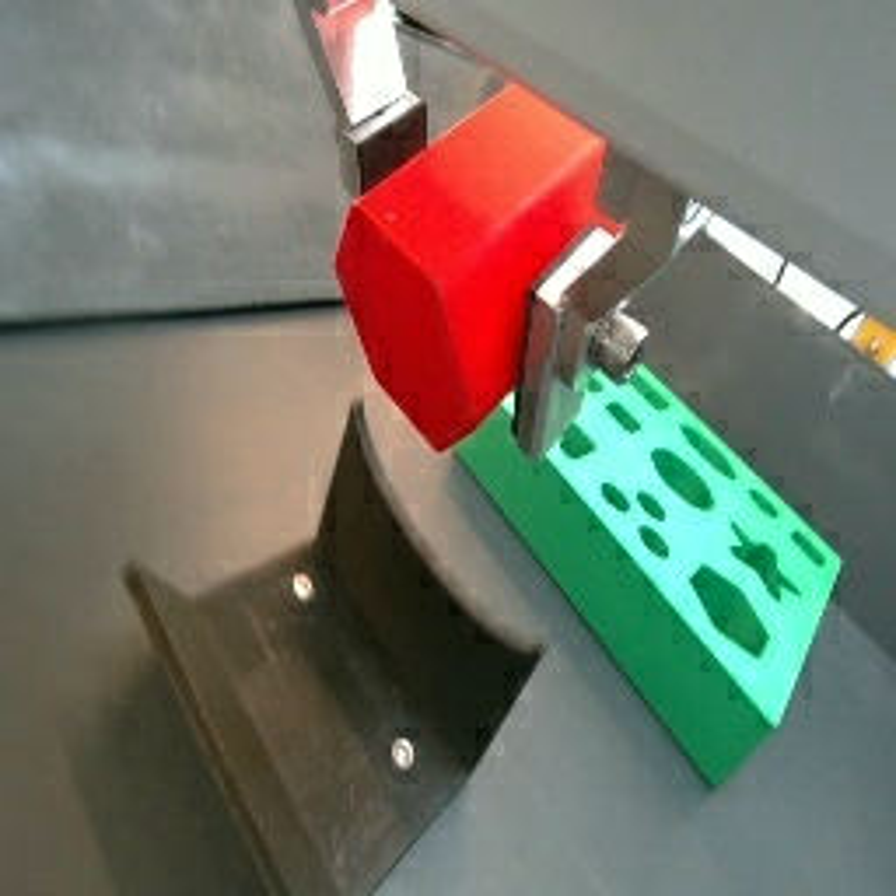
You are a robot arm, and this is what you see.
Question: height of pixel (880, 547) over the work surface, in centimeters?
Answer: Its height is 5 centimetres.

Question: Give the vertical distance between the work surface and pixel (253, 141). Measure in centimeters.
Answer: It's 7 centimetres up.

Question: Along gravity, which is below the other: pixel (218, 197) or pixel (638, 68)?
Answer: It's pixel (218, 197).

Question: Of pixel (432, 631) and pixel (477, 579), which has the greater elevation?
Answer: It's pixel (432, 631).

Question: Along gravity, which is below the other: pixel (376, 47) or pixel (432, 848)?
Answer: It's pixel (432, 848).

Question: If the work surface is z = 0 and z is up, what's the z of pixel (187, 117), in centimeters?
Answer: Its height is 8 centimetres.

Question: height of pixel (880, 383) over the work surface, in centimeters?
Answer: It's 14 centimetres up.

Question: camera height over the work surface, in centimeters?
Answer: It's 21 centimetres up.

